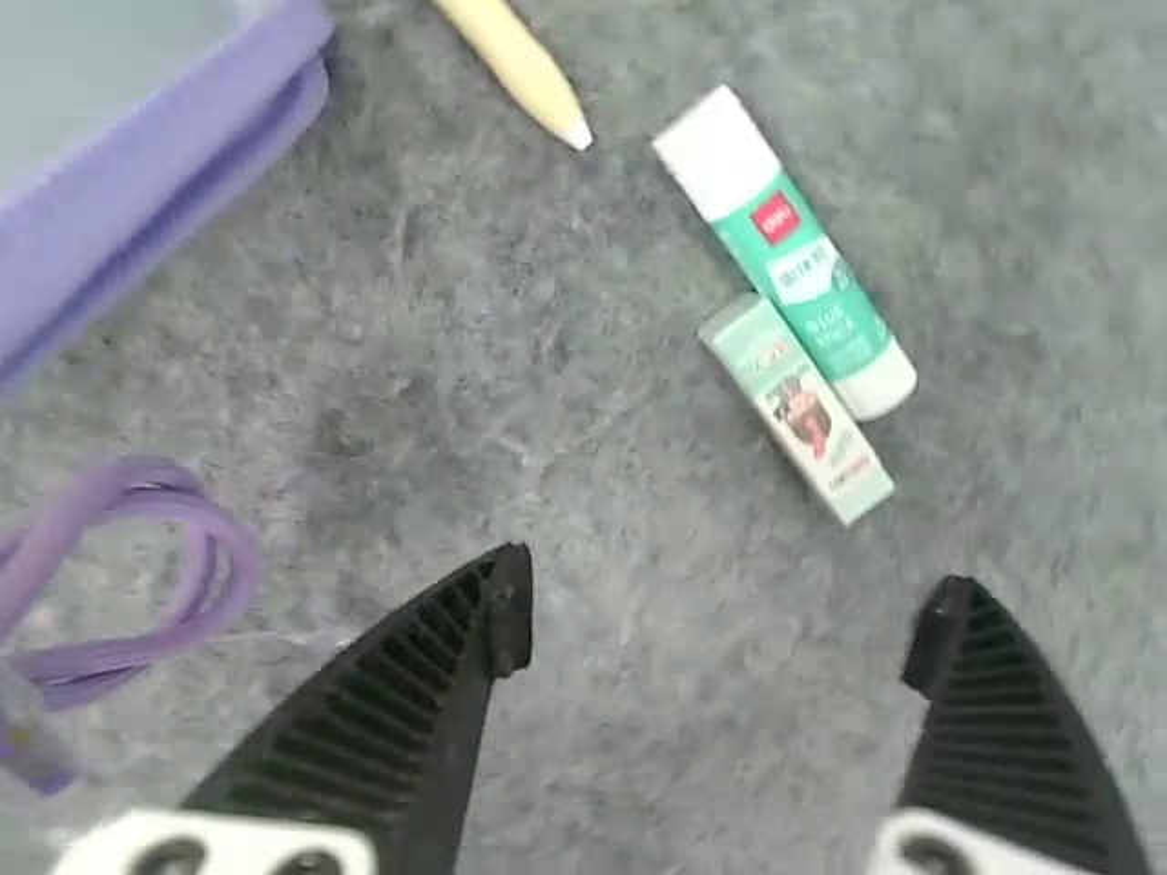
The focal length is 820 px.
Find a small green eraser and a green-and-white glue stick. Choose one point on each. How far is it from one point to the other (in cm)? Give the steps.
Small green eraser: pixel (797, 407), depth ≈ 18.9 cm
Green-and-white glue stick: pixel (788, 247), depth ≈ 17.8 cm
Gap across the image ≈ 3.5 cm
Depth gap = 18.9 - 17.8 = 1.1 cm
Total distance = sqrt(gap across the image^2 + depth gap^2) = sqrt(3.5^2 + 1.1^2) = 3.7 cm
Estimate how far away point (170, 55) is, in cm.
16.6
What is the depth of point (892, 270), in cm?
20.0
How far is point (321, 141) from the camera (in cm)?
17.5
